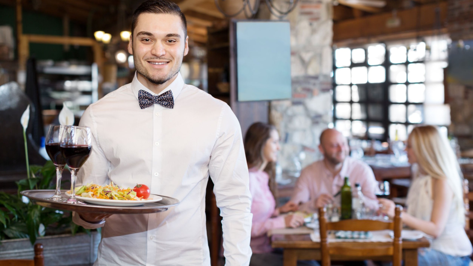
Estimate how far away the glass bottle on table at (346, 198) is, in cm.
299.8
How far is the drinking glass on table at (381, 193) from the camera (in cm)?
301.2
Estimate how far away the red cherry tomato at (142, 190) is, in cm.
138.8
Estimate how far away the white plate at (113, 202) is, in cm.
126.8
